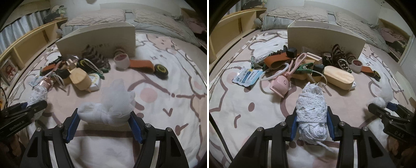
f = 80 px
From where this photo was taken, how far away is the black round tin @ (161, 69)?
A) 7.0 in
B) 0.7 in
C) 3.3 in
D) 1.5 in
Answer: A
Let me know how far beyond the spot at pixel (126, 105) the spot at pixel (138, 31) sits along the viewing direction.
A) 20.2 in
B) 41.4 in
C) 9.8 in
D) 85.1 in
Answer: A
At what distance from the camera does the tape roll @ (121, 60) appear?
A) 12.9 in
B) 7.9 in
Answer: B
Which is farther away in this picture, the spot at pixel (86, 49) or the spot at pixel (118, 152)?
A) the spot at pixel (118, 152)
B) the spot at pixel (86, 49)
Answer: B
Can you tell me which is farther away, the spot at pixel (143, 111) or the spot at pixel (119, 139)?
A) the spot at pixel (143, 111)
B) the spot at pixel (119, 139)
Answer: A
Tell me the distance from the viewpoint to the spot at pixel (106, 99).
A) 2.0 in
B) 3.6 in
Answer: B
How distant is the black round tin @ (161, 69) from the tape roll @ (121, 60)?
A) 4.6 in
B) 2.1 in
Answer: A
